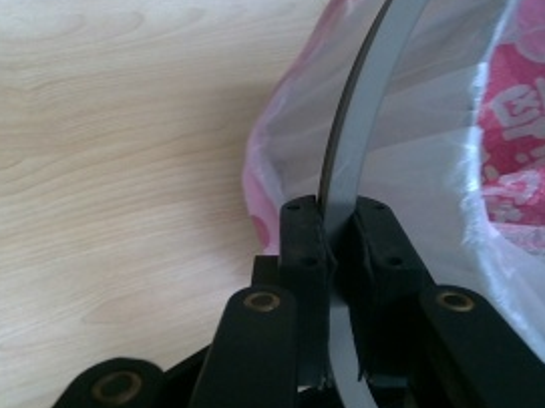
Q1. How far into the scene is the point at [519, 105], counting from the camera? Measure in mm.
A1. 292 millimeters.

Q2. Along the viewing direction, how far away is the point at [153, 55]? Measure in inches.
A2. 14 inches.

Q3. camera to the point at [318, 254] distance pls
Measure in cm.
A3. 8 centimeters.

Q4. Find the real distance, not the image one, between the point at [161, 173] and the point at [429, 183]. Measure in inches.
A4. 10 inches.

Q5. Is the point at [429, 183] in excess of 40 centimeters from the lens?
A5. No.

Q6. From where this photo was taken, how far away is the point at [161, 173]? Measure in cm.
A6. 36 centimeters.

